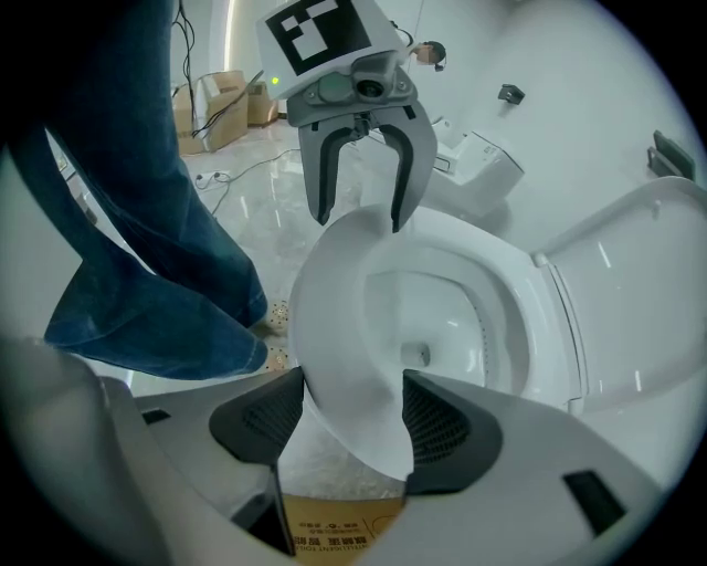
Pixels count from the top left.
direct distance the bowl at (441, 321)–the spot at pixel (498, 339): 139mm
the spot at pixel (498, 339) range from camera: 285mm
the spot at pixel (324, 143)/the bowl at (441, 321) farther from lens: the bowl at (441, 321)
